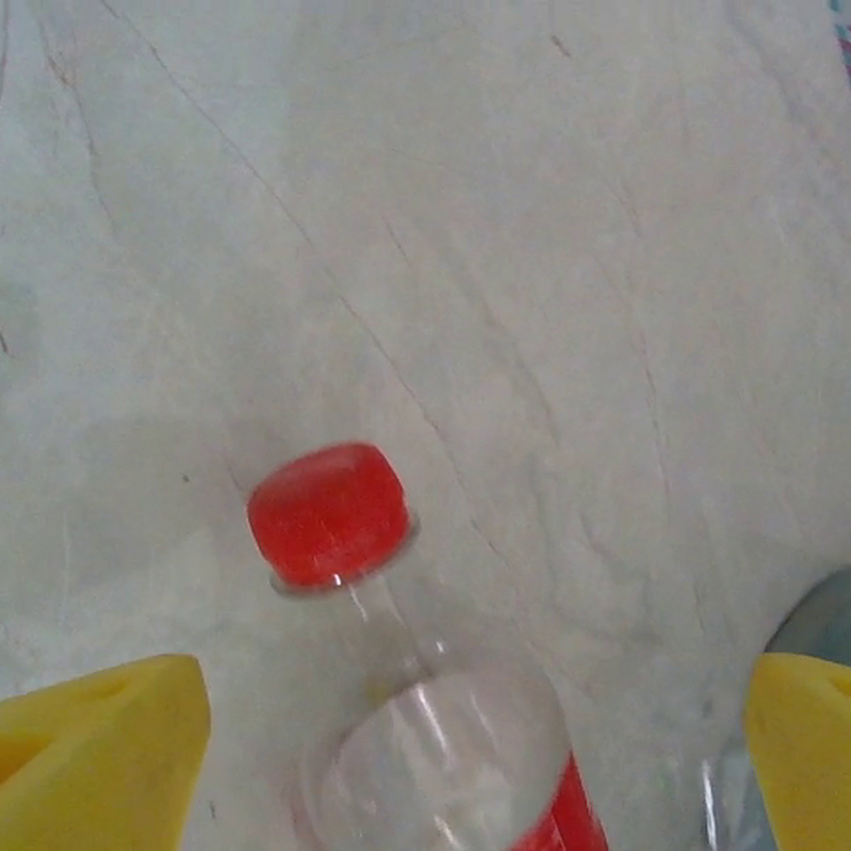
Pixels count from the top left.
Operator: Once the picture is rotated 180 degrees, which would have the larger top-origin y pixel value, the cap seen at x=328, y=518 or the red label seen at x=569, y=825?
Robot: the cap
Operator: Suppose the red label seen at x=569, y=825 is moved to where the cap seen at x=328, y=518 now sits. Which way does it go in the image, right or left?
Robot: left
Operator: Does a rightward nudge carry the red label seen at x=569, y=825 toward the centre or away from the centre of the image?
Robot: away from the centre
